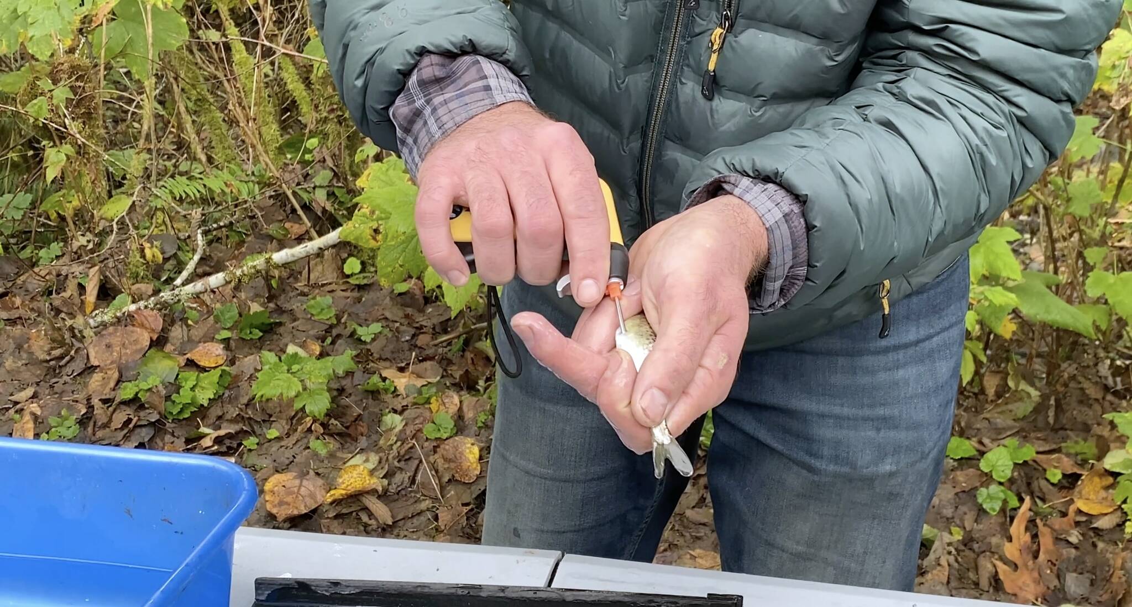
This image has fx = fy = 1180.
How far is the blue jeans @ [769, 452] from where the picture was taken (centimeters)?
Answer:
86.2 cm
How much further from the camera does the bare twig @ [221, 278] appear to be than the plaid flannel shirt cuff @ [449, 100] (centimeters)?
Answer:
89.6 cm
From the camera's viewpoint, is the spot at pixel [36, 243] closer in than the black lanyard cord @ [506, 331]? (Y/N)
Answer:
N
Give me the depth of the spot at pixel [444, 115]. (Unit: centimeters)
Answer:
70.6 cm
depth from camera for the spot at pixel [722, 118]
(Unit: centimeters)
Answer:
74.9 cm
How far from the plaid flannel shirt cuff @ [449, 100] is the bare twig @ [221, 278] (centimeters)?
Answer:
98.5 cm
distance camera the spot at pixel [595, 123]
(Unit: centimeters)
Answer:
79.9 cm
